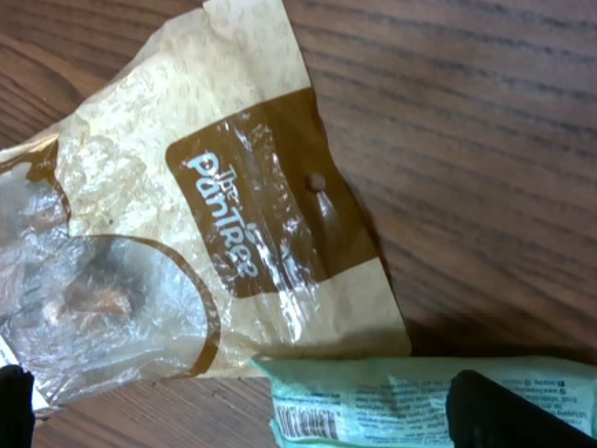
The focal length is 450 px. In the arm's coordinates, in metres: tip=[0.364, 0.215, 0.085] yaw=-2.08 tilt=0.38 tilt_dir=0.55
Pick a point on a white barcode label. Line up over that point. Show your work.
White barcode label: at (305, 422)
Where the gripper would land: (321, 272)
Gap right in the picture ≈ -0.001 m
Gap up in the picture ≈ -0.057 m
Picture right, in the arm's axes = (cos(yaw), sin(yaw)) = (cos(-2.08), sin(-2.08)) = (-0.487, -0.873)
Picture up, in the arm's axes = (-sin(yaw), cos(yaw)) = (0.873, -0.487)
Move = gap right · picture right + gap up · picture up = -0.001 · (-0.487, -0.873) + (-0.057) · (0.873, -0.487) = (-0.049, 0.029) m
Goal = tip + move = (0.364, 0.215) + (-0.049, 0.029) = (0.315, 0.244) m
Distance to move = √((-0.049)² + 0.029²) = 0.057 m
Lined up before the move (within 0.02 m)? 0.057 ≥ 0.02, so no
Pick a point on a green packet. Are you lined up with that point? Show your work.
Green packet: at (360, 421)
Where the gripper would land: (321, 272)
Gap right in the picture ≈ 0.019 m
Gap up in the picture ≈ -0.049 m
Picture right, in the arm's axes = (cos(yaw), sin(yaw)) = (cos(-2.08), sin(-2.08)) = (-0.487, -0.873)
Picture up, in the arm's axes = (-sin(yaw), cos(yaw)) = (0.873, -0.487)
Move = gap right · picture right + gap up · picture up = 0.019 · (-0.487, -0.873) + (-0.049) · (0.873, -0.487) = (-0.052, 0.007) m
Goal = tip + move = (0.364, 0.215) + (-0.052, 0.007) = (0.312, 0.222) m
Distance to move = √((-0.052)² + 0.007²) = 0.052 m
Lined up (within 0.02 m)? 0.052 ≥ 0.02, so no
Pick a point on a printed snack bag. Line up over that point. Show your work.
Printed snack bag: at (143, 249)
Where the gripper would land: (321, 272)
Gap right in the picture ≈ -0.075 m
Gap up in the picture ≈ 0.003 m
Picture right, in the arm's axes = (cos(yaw), sin(yaw)) = (cos(-2.08), sin(-2.08)) = (-0.487, -0.873)
Picture up, in the arm's axes = (-sin(yaw), cos(yaw)) = (0.873, -0.487)
Move = gap right · picture right + gap up · picture up = -0.075 · (-0.487, -0.873) + 0.003 · (0.873, -0.487) = (0.039, 0.064) m
Goal = tip + move = (0.364, 0.215) + (0.039, 0.064) = (0.403, 0.279) m
Distance to move = √(0.039² + 0.064²) = 0.075 m
Lined up before the move (within 0.02 m)? 0.075 ≥ 0.02, so no
